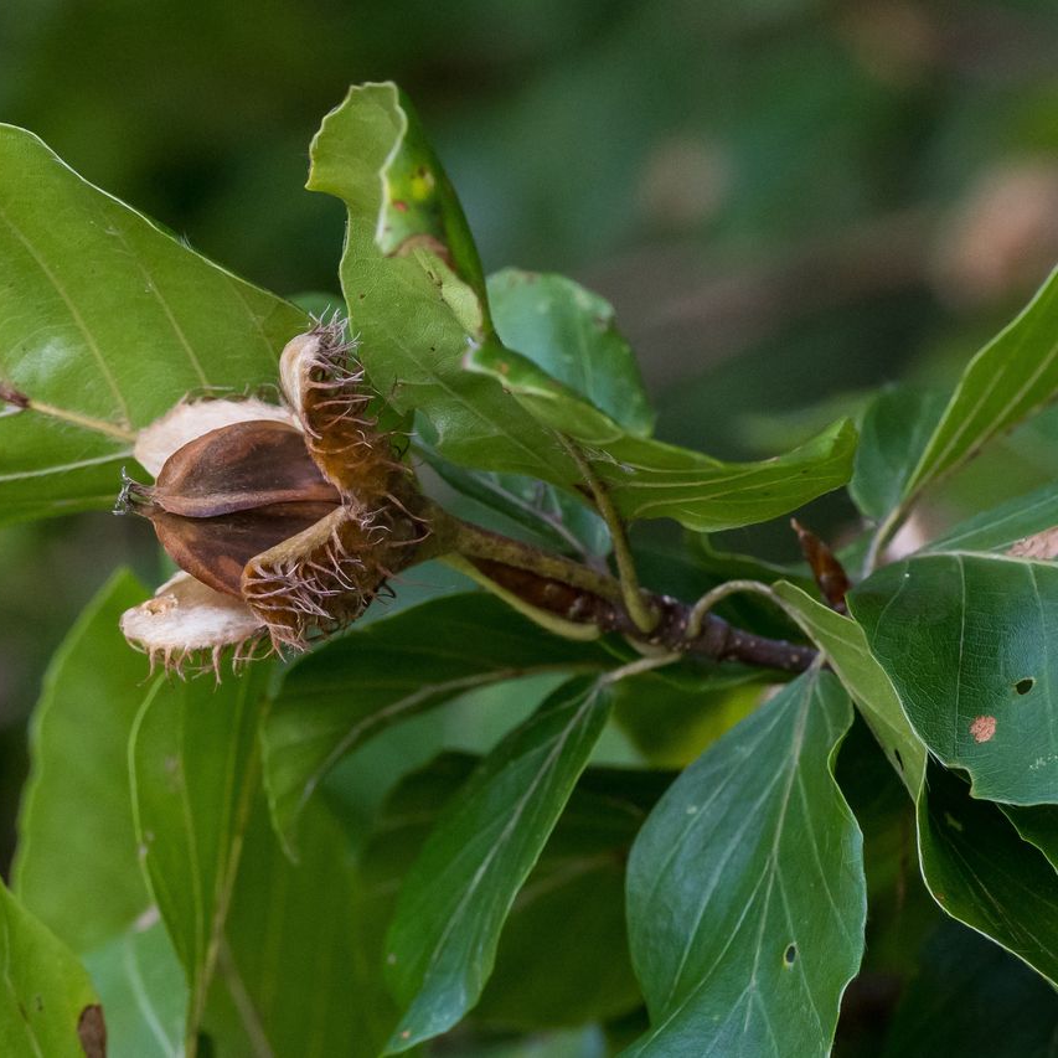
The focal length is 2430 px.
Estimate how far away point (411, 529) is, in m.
0.167
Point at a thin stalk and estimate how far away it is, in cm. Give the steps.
Pixel: (619, 543)
Edges: (560, 434), (650, 631)
Apparent size = sqrt((650 - 560)**2 + (631 - 434)**2) = 217 px
Physical size ~ 1.6 cm
Depth = focal length * physical size / apparent size = 2430 * 1.6 / 217 = 17.9 cm
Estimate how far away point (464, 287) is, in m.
0.152
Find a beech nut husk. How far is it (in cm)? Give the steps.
Pixel: (274, 514)
Edges: (179, 669), (360, 371)
Apparent size = sqrt((360 - 179)**2 + (669 - 371)**2) = 349 px
Physical size ~ 2.4 cm
Depth = focal length * physical size / apparent size = 2430 * 2.4 / 349 = 16.7 cm
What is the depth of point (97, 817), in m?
0.232
